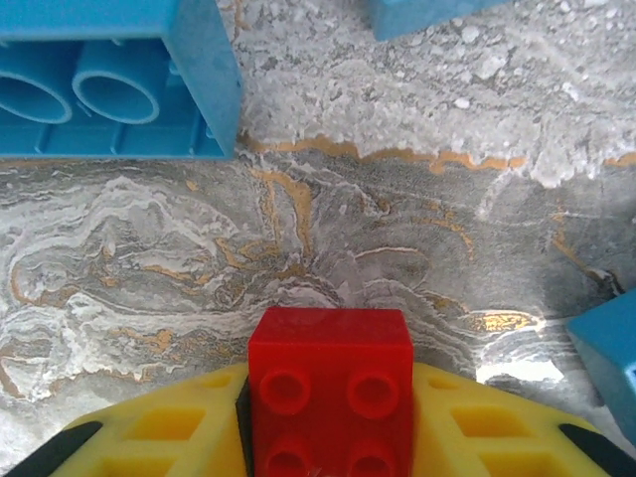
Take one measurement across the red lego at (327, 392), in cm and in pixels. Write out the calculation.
Real size ≈ 3.1 cm
Edge pixels: (251, 392), (411, 392)
Size in pixels = 411 - 251 = 160 px
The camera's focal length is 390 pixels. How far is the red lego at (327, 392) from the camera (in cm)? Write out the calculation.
Depth = focal length * real size / size in pixels = 390 * 3.1 / 160 = 7.6 cm
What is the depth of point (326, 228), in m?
0.09
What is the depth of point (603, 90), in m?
0.08
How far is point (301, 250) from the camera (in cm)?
9.0
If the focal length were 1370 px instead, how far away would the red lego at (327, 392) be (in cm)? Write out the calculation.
Depth = focal length * real size / size in pixels = 1370 * 3.1 / 160 = 26.5 cm
